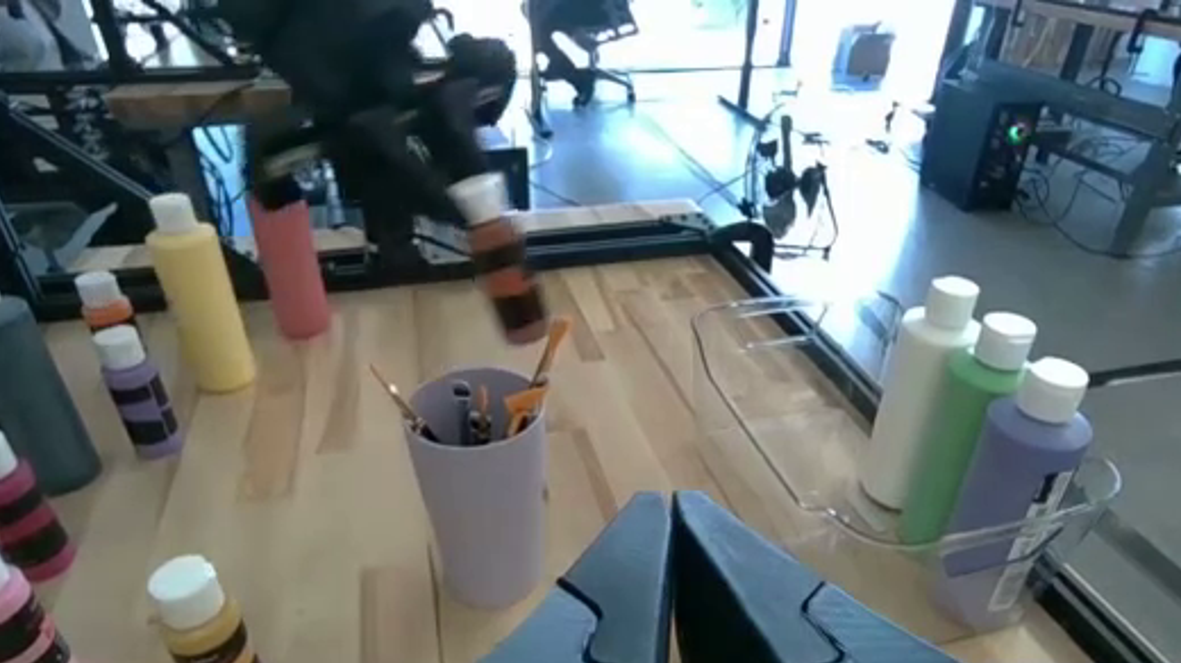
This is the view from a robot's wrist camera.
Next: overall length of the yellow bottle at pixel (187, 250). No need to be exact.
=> Estimated 165 mm.
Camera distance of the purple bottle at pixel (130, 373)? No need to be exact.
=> It's about 511 mm away.
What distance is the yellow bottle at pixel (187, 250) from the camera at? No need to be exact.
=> About 558 mm from the camera.
